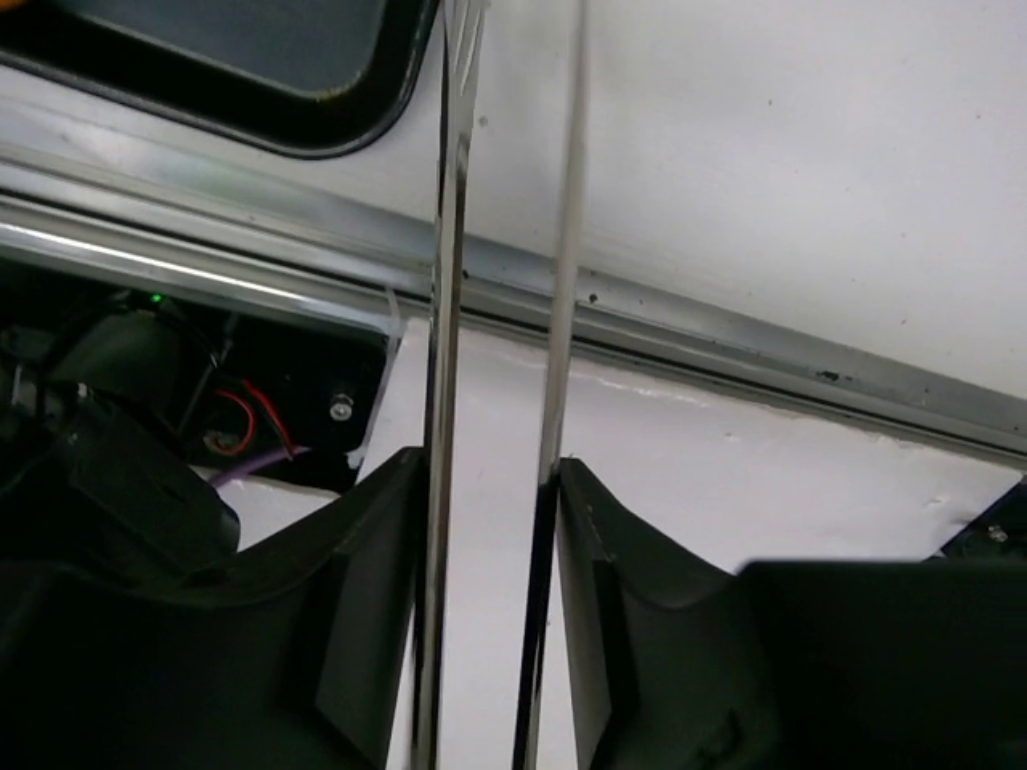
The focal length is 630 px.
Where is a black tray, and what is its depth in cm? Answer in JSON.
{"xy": [305, 79], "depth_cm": 22.3}
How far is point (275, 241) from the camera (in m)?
0.272
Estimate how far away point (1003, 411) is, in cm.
37.7
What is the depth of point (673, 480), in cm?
37.2
